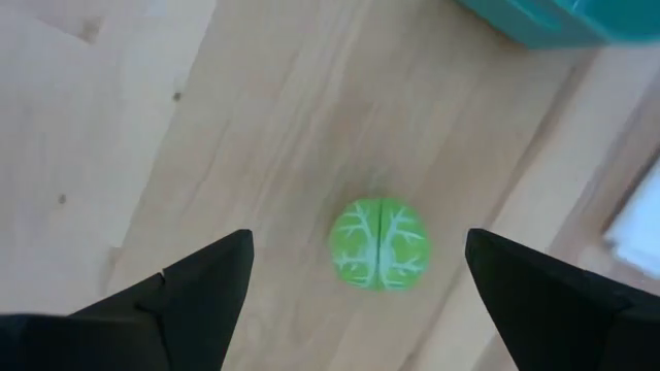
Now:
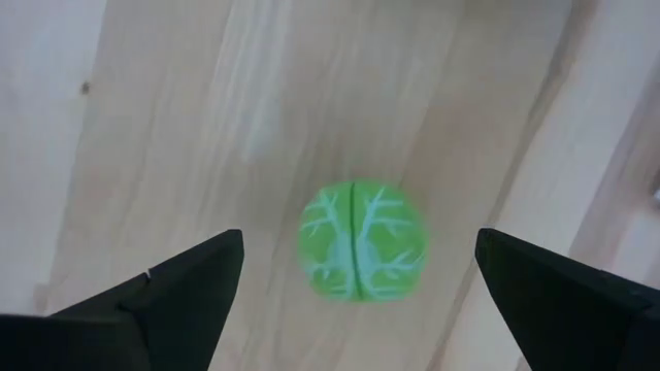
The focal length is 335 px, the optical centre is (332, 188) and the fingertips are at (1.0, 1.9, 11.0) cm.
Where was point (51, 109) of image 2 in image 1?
[146, 109]
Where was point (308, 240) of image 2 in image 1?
[344, 240]
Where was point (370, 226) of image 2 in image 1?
[393, 235]
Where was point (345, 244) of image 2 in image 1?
[373, 246]
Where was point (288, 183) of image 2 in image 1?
[325, 192]
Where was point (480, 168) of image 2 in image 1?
[476, 193]
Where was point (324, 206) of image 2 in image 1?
[358, 216]
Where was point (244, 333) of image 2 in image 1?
[272, 305]
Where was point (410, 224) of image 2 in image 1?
[421, 237]
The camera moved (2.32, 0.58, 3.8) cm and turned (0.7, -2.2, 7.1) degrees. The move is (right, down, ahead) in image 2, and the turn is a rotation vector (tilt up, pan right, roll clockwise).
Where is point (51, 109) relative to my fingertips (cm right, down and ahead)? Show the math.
Same point in image 1: (146, 109)
Lens distortion: small
Without the rotation = (146, 109) rotated by (-0.7, 2.2, -7.1) degrees = (155, 137)
Shift in x = 155 - 51 = 104 px
Pixels from centre = 155 - 332 = -177 px
Depth = (focal length × move right - pixels from centre × move ahead) / shift = (335 × 2.32 - (-177) × 3.8) / 104 = (777.2 - (-672.6)) / 104 = 1449.8 / 104 = 13.9 cm
Right of the camera ≈ -11.9 cm
Down from the camera ≈ -3.3 cm
Offset = (right, down, depth) - fingertips = (-11.9, -3.3, 13.9) - (1.0, 1.9, 11.0) = (-12.9, -5.2, 2.9) cm
Between the fingers? no
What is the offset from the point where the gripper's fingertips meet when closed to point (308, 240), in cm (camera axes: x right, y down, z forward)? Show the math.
Same point in image 1: (344, 240)
Lens distortion: small
Without the rotation = (344, 240) rotated by (-0.7, 2.2, -7.1) degrees = (364, 242)
Shift in x = 364 - 308 = 56 px
Pixels from centre = 364 - 332 = 32 px
Depth = (focal length × move right - pixels from centre × move ahead) / shift = (335 × 2.32 - 32 × 3.8) / 56 = (777.2 - 121.6) / 56 = 655.6 / 56 = 11.7 cm
Right of the camera = (x - centre x) × depth / focal length = (308 - 332) × 11.7 / 335 = -0.8 cm
Down from the camera = (y - centre y) × depth / focal length = (240 - 188) × 11.7 / 335 = 1.8 cm
Offset = (right, down, depth) - fingertips = (-0.8, 1.8, 11.7) - (1.0, 1.9, 11.0) = (-1.8, -0.1, 0.7) cm
Between the fingers? maybe
